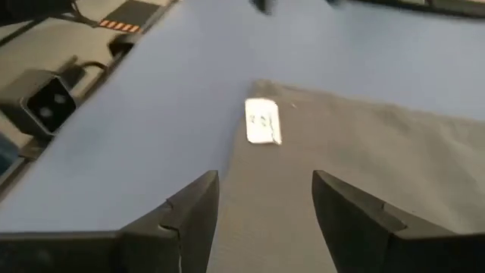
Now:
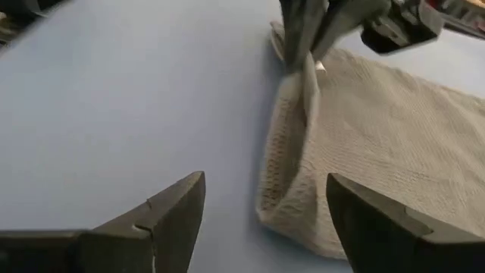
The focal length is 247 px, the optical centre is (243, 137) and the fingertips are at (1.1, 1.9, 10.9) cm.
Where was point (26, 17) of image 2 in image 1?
[46, 138]
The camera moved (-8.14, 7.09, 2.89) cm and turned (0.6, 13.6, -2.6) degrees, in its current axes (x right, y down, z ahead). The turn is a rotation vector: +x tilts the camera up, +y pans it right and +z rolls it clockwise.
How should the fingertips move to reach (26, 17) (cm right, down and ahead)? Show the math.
In image 1: (46, 138)
Lens distortion: small
With the camera's turn undone = (46, 138) rotated by (-0.6, -13.6, 2.6) degrees = (-75, 128)
Parallax in y = 128 − 17 = 111 px
Pixels from centre = 128 − 137 = -9 px
Depth = (focal length × move down − pixels from centre × move ahead) / parallax = (247 × 7.09 − (-9) × 2.89) / 111 = (1751.23 − (-26.01)) / 111 = 1777.24 / 111 = 16.0 cm
Right of the camera ≈ -14.3 cm
Down from the camera ≈ -7.9 cm
From the fingertips = (right, down, depth) − fingertips = (-14.3, -7.9, 16.0) − (1.1, 1.9, 10.9) = (-15.4, -9.8, 5.1) cm
Between the fingers? no
